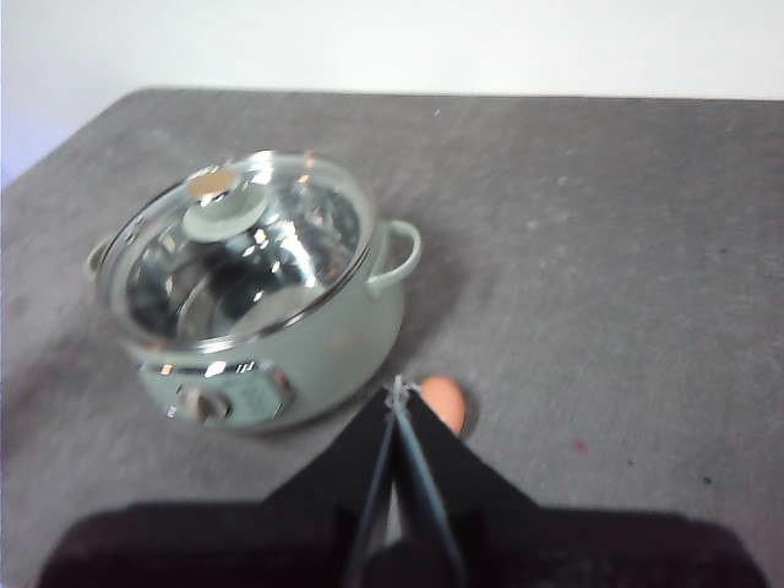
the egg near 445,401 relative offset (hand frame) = 35 millimeters right / 167 millimeters down / 262 millimeters forward
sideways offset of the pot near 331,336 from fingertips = 53 millimeters left
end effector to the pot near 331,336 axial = 263 millimeters
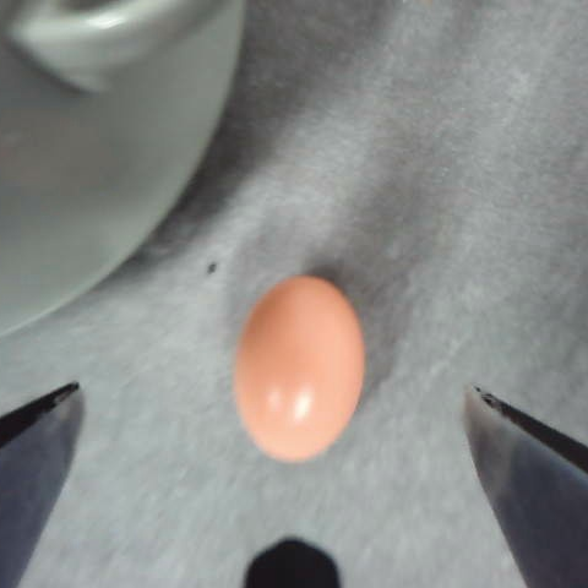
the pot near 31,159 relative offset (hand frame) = 55 millimeters left / 56 millimeters up / 8 millimeters forward
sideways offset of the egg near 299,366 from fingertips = 4 millimeters right
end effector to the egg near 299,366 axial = 34 millimeters
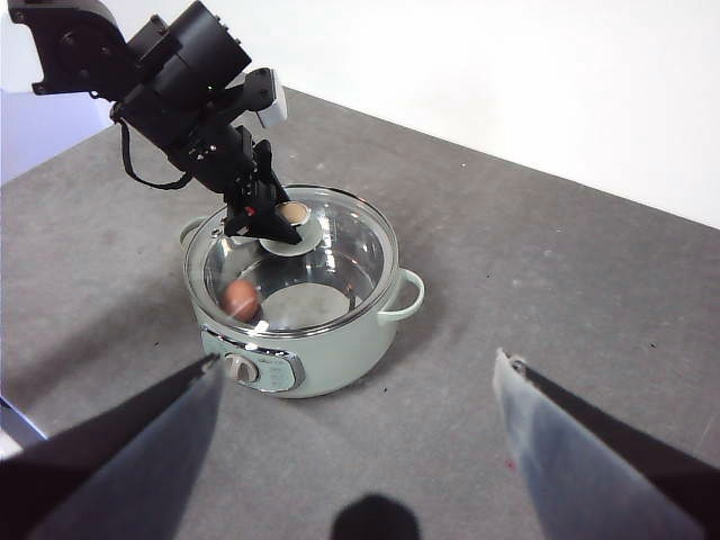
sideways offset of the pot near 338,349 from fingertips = 31 millimeters left
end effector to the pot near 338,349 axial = 340 millimeters
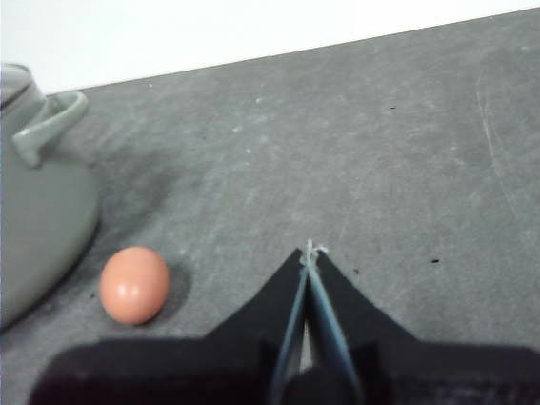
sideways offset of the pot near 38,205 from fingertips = 188 millimeters left
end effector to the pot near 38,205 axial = 155 millimeters
